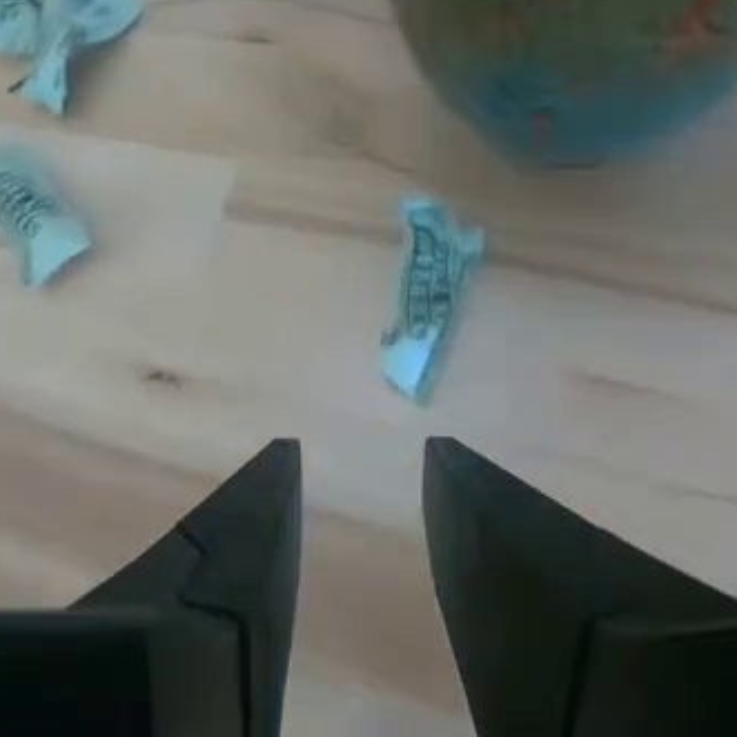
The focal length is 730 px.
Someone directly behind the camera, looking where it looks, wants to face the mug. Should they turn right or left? right
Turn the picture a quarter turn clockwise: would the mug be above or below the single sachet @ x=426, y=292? below
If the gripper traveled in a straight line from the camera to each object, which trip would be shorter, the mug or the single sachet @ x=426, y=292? the mug
